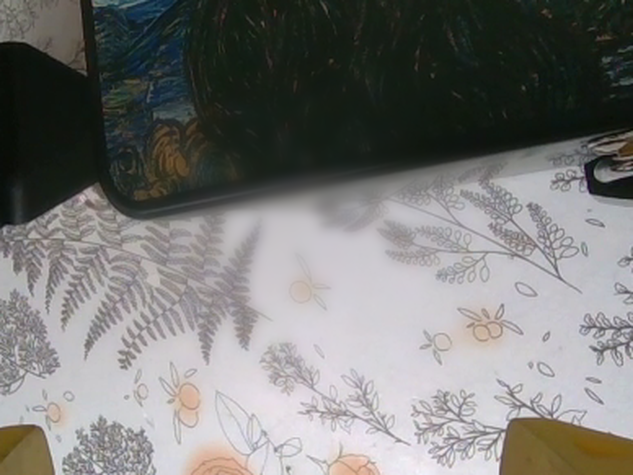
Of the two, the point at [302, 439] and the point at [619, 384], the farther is the point at [302, 439].
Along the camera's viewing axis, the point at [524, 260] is eight inches out.
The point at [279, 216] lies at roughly nine inches from the camera.
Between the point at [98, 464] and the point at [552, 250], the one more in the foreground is the point at [552, 250].
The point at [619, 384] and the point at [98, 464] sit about eight inches from each other.
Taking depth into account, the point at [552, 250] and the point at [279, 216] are four inches apart.
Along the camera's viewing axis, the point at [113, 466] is eleven inches out.
